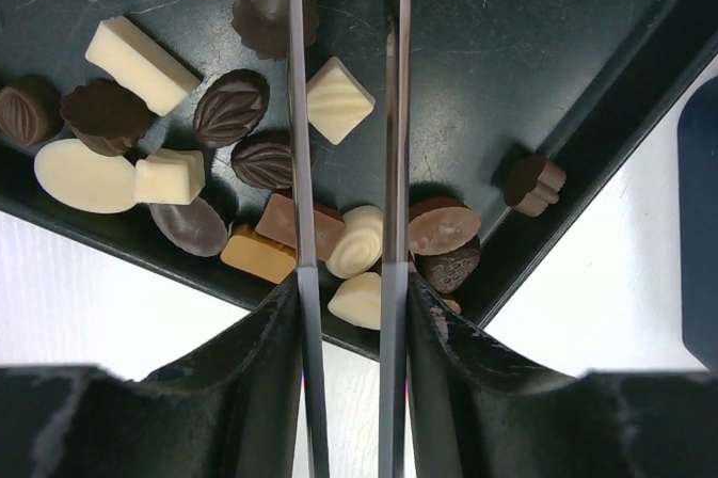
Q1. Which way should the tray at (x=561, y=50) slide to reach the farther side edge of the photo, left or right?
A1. Left

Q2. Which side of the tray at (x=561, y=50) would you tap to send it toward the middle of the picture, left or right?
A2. Right

